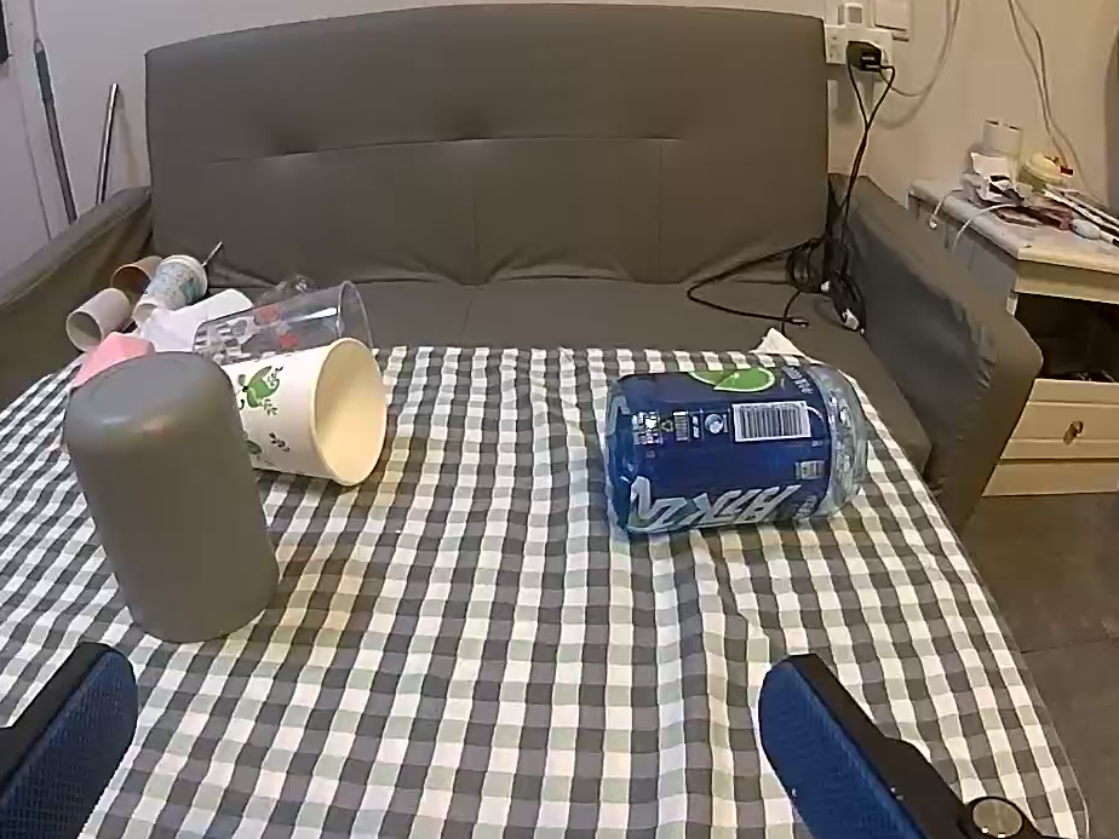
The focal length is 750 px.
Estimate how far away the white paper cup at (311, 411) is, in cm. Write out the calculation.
Physical span ≈ 6.2 cm
Edge pixels: (298, 351), (326, 478)
Span in the image = √((326 - 298)² + (478 - 351)²) = 130 px
Distance = focal length × physical span / span in the image = 750 × 6.2 / 130 = 35.8 cm
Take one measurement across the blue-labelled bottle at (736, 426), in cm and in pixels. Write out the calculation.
Physical span ≈ 6.9 cm
Edge pixels: (732, 369), (743, 525)
Span in the image = √((743 - 732)² + (525 - 369)²) = 156 px
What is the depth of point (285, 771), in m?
0.23
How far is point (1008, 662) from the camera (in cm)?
23.4
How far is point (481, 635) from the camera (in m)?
0.28
